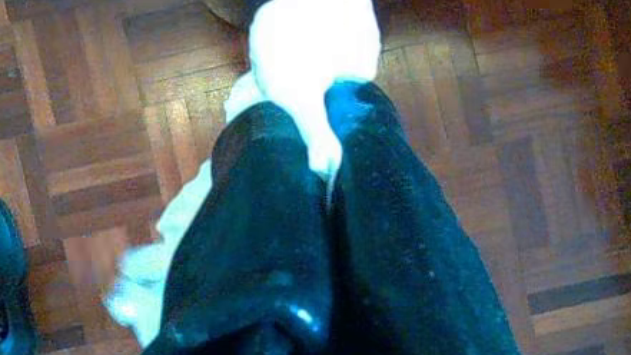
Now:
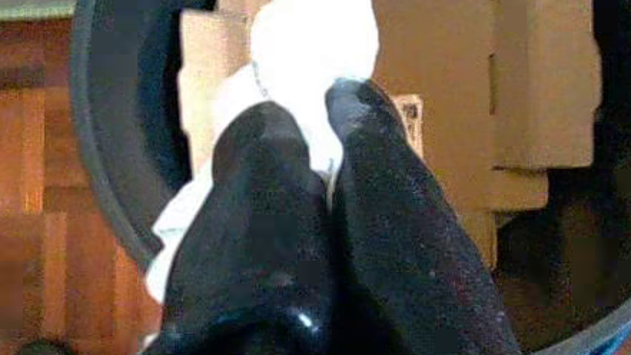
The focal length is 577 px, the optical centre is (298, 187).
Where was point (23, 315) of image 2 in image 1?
[16, 114]
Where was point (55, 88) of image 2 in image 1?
out of view
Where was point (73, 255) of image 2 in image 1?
[46, 56]
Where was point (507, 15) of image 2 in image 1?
out of view
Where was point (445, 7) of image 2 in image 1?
out of view
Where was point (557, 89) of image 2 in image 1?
out of view
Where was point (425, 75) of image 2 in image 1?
out of view
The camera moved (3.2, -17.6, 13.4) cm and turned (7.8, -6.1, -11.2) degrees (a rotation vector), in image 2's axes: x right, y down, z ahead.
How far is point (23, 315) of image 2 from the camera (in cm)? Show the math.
Same point in image 1: (16, 114)
Lens distortion: small
Corrected for the turn = (16, 114) rotated by (-7.8, 6.1, 11.2) degrees = (102, 149)
Parallax in y = 149 - 315 = -166 px
Pixels from centre = 149 - 187 = -38 px
Depth = (focal length * move down - pixels from centre * move ahead) / parallax = (577 * (-17.6) - (-38) * 13.4) / (-166) = (-10155.2 - (-509.2)) / (-166) = -9646 / (-166) = 58.1 cm
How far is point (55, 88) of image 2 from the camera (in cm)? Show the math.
Same point in image 1: out of view, so can't triangulate
Estimated depth: about 59.2 cm
